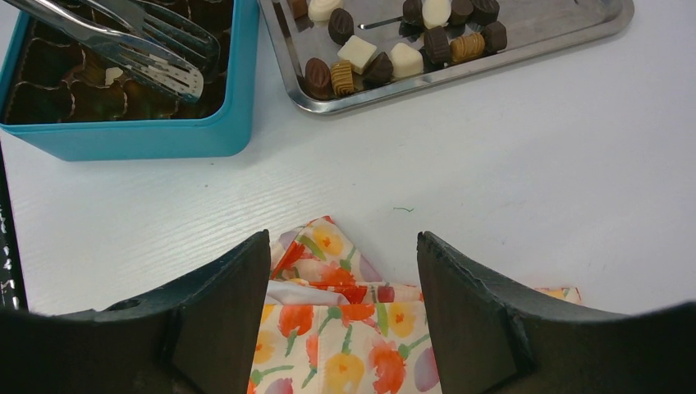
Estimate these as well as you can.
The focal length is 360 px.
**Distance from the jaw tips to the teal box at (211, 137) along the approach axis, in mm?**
Something like 133 mm.

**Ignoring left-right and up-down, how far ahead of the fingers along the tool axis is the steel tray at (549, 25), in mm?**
274 mm ahead.

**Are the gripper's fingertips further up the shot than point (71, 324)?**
Yes.

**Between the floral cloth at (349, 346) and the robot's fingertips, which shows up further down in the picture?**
The floral cloth at (349, 346) is further down in the picture.

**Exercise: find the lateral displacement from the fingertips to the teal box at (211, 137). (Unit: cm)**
For the teal box at (211, 137): 10.5 cm to the left.

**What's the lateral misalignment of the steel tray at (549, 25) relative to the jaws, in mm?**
My estimate is 204 mm to the right.

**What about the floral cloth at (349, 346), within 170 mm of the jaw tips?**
Yes.

